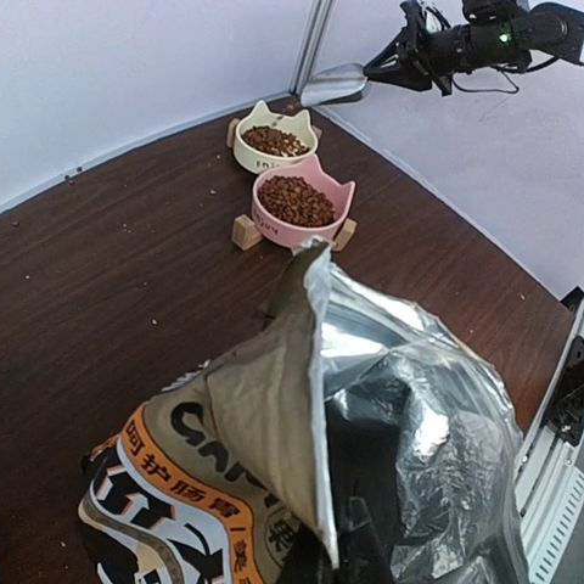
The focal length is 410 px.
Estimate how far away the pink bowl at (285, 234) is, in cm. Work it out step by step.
Real size: about 13.6 cm
Edge pixels: (252, 211), (353, 191)
Apparent size = sqrt((353 - 252)^2 + (211 - 191)^2) = 103 px
Depth = focal length * real size / apparent size = 410 * 13.6 / 103 = 54.1 cm
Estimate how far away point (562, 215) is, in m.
0.625
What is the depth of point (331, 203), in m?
0.558
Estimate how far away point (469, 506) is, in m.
0.138
